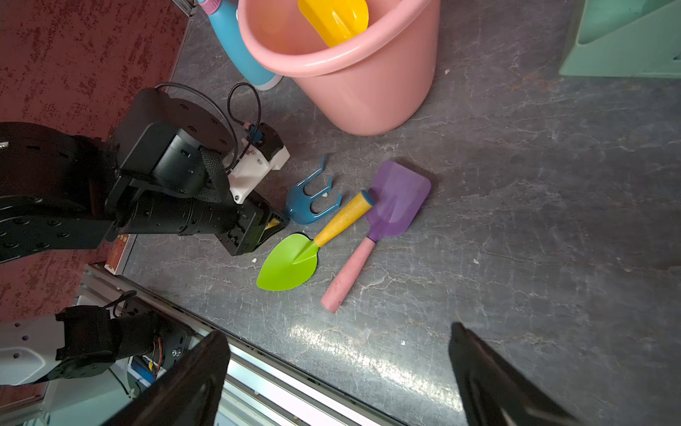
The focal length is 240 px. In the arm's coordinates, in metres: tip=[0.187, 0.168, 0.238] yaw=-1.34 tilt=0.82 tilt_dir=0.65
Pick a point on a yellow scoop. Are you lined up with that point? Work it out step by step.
Yellow scoop: at (339, 18)
Going straight down, the gripper lands at: (409, 301)
Offset right in the image ≈ -0.055 m
Offset up in the image ≈ 0.338 m
Image right, in the arm's axes = (cos(yaw), sin(yaw)) = (cos(-1.34), sin(-1.34)) = (0.229, -0.973)
Image up, in the arm's axes = (-sin(yaw), cos(yaw)) = (0.973, 0.229)
Move = offset right × image right + offset up × image up = -0.055 × (0.229, -0.973) + 0.338 × (0.973, 0.229) = (0.316, 0.131) m
Target = tip + move = (0.187, 0.168) + (0.316, 0.131) = (0.503, 0.299) m
Distance to move = √(0.316² + 0.131²) = 0.342 m
Lined up (within 0.02 m)? 0.342 ≥ 0.02, so no
